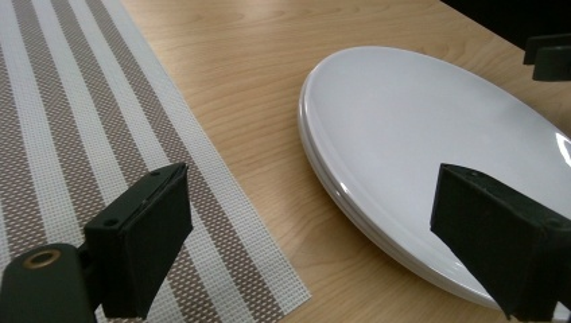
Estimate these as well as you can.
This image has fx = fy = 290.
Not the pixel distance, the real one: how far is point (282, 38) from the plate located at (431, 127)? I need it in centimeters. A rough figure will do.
Around 15 cm.
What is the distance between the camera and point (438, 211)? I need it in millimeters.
Around 92 mm.
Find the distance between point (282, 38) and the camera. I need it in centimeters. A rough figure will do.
Around 27 cm.
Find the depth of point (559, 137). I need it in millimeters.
Around 211 mm.
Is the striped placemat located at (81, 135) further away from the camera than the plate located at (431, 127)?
No.
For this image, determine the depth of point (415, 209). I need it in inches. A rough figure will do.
Around 6 in.
